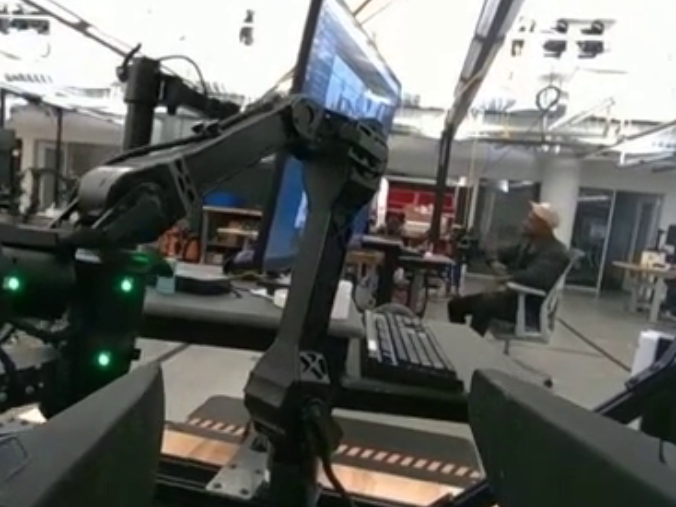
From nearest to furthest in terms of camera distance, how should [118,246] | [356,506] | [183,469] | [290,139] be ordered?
[118,246] → [290,139] → [356,506] → [183,469]

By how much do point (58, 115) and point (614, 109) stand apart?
14.975 ft

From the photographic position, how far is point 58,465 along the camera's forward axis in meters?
0.063

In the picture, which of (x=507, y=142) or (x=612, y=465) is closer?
(x=612, y=465)

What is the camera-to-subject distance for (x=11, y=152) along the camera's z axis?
3.866 m

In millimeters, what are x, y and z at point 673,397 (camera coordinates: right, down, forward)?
(282, 123, 534)

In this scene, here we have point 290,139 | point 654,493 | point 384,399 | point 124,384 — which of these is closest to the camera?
point 654,493

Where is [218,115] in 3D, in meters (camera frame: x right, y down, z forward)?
(-0.219, -0.249, 1.072)

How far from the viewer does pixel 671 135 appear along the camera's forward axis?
16.973ft

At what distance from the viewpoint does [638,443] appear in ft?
0.256

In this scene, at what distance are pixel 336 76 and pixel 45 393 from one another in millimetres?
701

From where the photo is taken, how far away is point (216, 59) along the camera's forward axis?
4869 mm

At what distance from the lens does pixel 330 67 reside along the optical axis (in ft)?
3.038

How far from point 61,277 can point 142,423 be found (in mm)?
373

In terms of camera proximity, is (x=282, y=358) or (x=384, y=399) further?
(x=384, y=399)

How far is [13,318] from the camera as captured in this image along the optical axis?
396mm

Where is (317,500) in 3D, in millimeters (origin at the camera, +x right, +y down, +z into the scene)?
(-22, 259, 613)

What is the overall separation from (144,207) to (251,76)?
15.417 ft

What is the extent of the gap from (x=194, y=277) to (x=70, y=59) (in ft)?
15.513

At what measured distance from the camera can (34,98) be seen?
4882 millimetres

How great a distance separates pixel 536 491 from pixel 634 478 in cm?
2.0

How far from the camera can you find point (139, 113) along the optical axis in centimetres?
95.9

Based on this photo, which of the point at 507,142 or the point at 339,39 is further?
the point at 507,142
